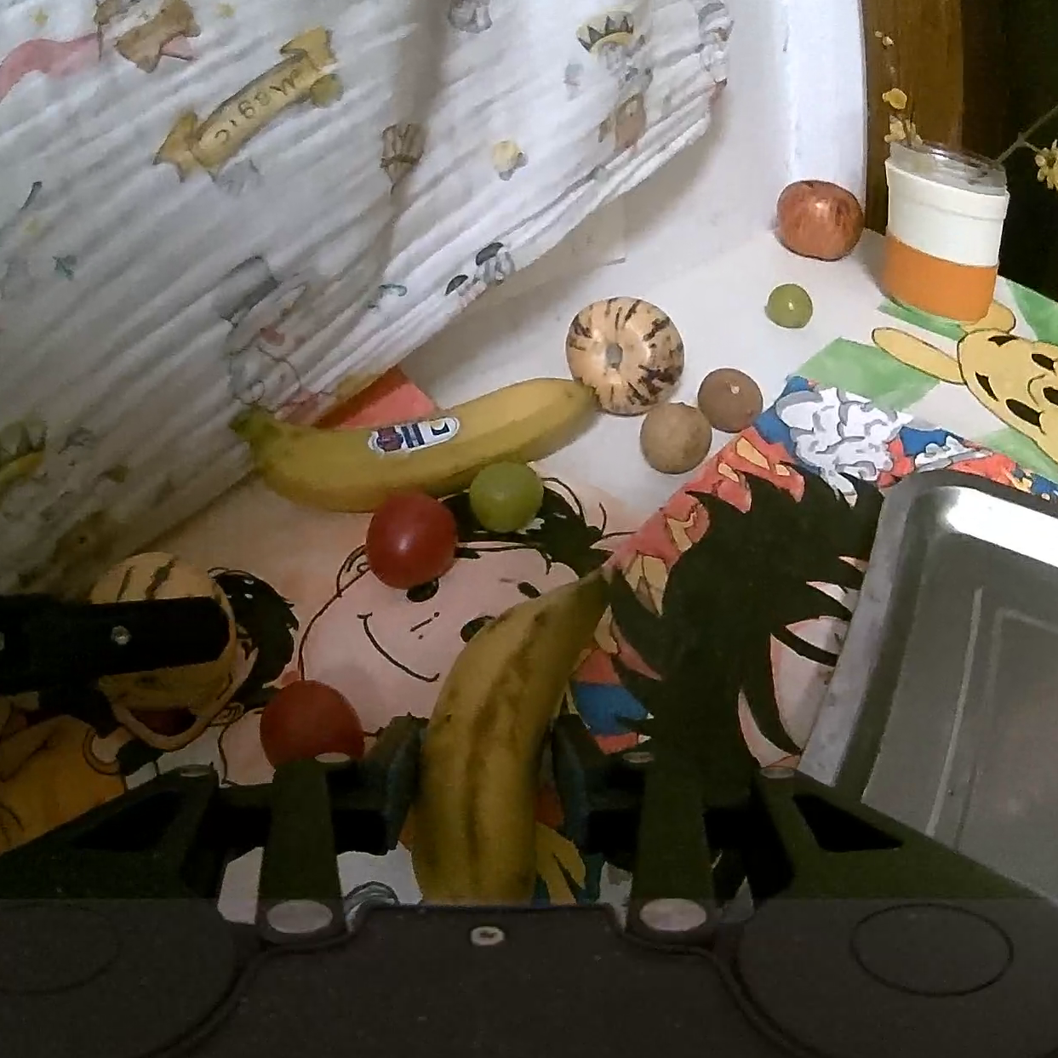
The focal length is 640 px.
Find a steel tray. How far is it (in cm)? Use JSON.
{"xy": [992, 658], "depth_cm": 15.6}
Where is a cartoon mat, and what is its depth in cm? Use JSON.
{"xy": [396, 641], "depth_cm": 20.9}
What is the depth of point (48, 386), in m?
0.164
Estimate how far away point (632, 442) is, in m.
0.260
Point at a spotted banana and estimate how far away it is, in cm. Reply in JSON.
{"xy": [494, 743], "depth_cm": 12.0}
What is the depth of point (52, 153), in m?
0.124
